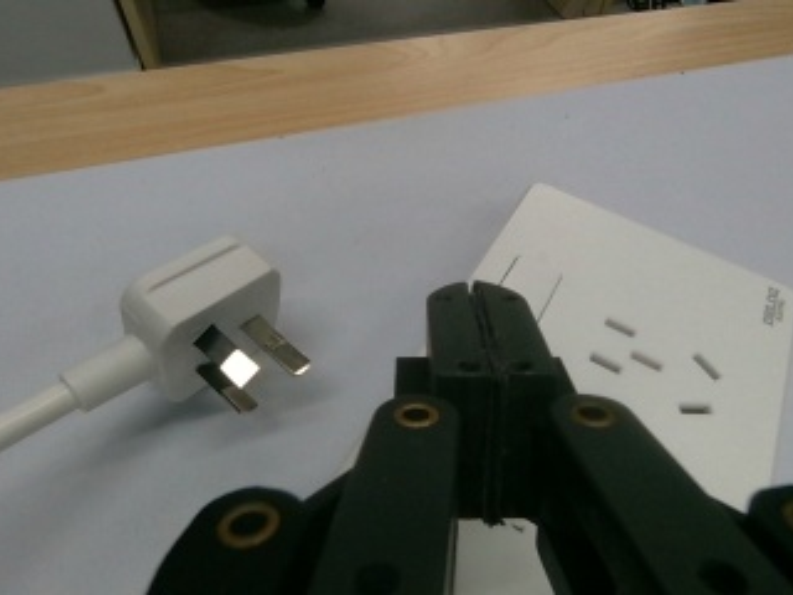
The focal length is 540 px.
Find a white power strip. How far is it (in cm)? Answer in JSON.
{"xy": [665, 326], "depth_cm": 14.4}
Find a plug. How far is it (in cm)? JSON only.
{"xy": [199, 306], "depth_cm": 12.4}
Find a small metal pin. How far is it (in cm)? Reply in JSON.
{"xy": [271, 340], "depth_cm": 14.1}
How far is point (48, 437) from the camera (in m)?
0.139
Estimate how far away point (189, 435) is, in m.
0.142
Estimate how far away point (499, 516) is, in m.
0.079
